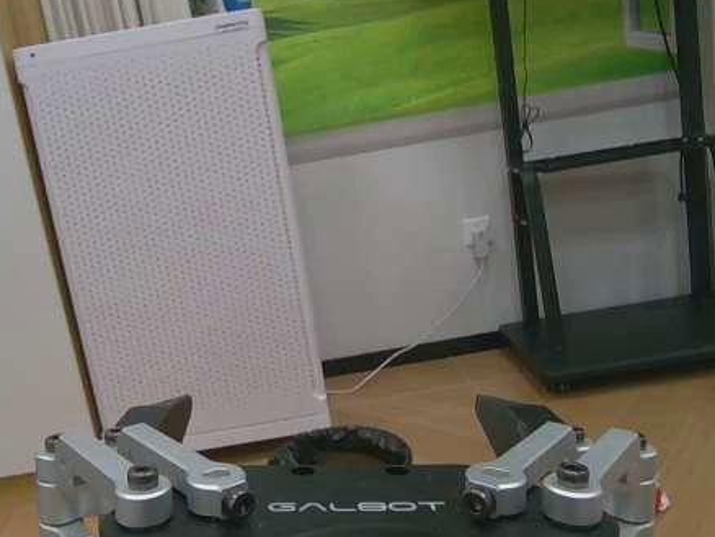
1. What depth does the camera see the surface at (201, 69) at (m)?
1.38 meters
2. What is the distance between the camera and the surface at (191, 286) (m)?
1.48 meters
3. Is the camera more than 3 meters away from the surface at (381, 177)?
no
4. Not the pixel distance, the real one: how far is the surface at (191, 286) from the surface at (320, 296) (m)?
0.59 meters
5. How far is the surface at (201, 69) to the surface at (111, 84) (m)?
0.20 meters
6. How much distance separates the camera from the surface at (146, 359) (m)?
1.50 meters
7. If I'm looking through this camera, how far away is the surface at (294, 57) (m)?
1.87 meters
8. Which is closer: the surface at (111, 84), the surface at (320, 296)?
the surface at (111, 84)
